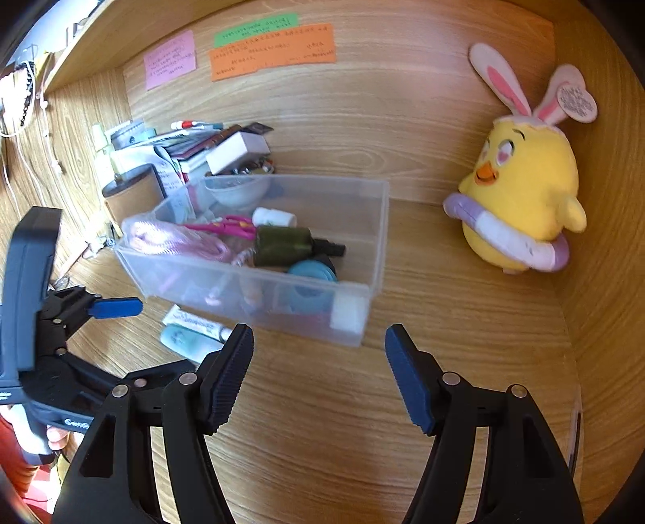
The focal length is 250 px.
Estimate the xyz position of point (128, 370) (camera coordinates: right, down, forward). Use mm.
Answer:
(-185, 100, 176)

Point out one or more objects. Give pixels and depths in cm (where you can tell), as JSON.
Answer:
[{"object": "yellow bunny-eared chick plush", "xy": [520, 201], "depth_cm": 16.4}, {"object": "white tube", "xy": [197, 320], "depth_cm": 20.6}, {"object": "pale teal tube", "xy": [185, 340], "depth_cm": 18.8}, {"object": "clear plastic bin", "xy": [258, 282]}, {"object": "small white bottle", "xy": [274, 217], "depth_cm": 28.5}, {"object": "dark green bottle", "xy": [282, 246], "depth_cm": 22.7}]

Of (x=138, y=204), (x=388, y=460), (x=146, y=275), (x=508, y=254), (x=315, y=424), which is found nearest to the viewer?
(x=388, y=460)

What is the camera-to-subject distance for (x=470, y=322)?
19.6 cm

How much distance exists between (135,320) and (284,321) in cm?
18.2

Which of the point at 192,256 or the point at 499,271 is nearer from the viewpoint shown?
the point at 192,256

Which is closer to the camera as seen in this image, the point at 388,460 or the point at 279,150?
the point at 388,460

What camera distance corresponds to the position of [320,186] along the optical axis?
27.1cm

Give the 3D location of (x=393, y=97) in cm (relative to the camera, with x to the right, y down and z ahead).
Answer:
(10.0, -22.6, 26.4)

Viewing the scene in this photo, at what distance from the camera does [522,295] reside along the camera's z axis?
207 mm

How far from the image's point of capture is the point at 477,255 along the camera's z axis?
10.24 inches

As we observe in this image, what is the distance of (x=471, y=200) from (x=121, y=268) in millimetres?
463

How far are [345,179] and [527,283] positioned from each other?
248 millimetres

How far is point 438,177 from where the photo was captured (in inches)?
12.55

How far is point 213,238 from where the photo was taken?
0.774 ft

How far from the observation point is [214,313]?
0.223 meters

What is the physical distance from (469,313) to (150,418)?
247 mm

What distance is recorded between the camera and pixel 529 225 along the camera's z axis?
0.536 ft
